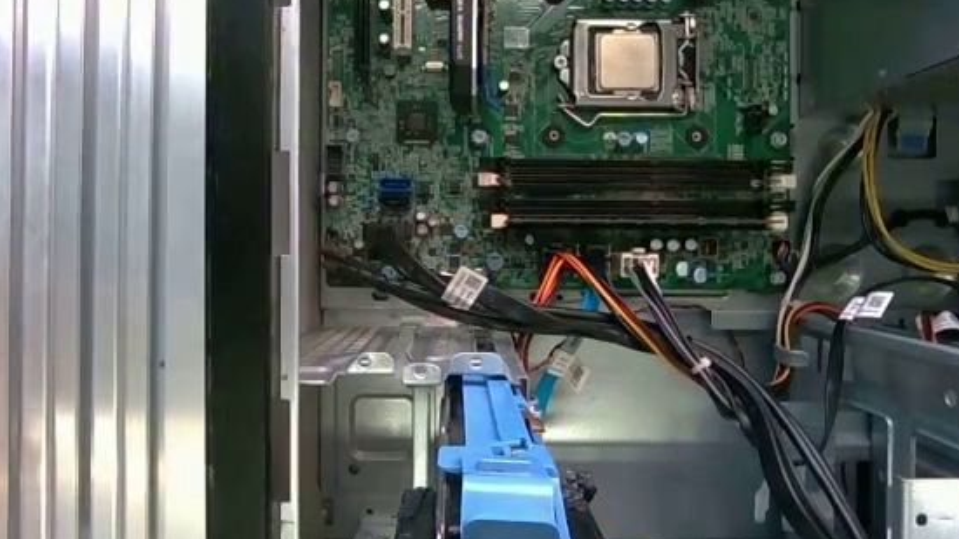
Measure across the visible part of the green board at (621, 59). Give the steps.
Real span ≈ 24.3 cm
Edges: (327, 54), (789, 63)
Span in pixels = √((789 − 327)² + (63 − 54)²) = 462 px
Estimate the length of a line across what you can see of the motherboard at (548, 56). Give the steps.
Real span ≈ 24.3 cm
Edges: (326, 53), (788, 60)
Span in pixels = √((788 − 326)² + (60 − 53)²) = 462 px
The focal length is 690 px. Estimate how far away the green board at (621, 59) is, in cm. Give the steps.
Distance = focal length × real span / span in pixels = 690 × 24.3 / 462 = 36.3 cm
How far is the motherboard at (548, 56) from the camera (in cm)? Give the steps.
Distance = focal length × real span / span in pixels = 690 × 24.3 / 462 = 36.3 cm
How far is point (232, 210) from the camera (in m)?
0.205
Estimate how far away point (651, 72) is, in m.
0.356
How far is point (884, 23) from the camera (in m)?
0.294
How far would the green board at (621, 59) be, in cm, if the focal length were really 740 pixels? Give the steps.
Distance = focal length × real span / span in pixels = 740 × 24.3 / 462 = 38.9 cm
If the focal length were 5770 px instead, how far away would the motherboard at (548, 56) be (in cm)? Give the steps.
Distance = focal length × real span / span in pixels = 5770 × 24.3 / 462 = 303.5 cm
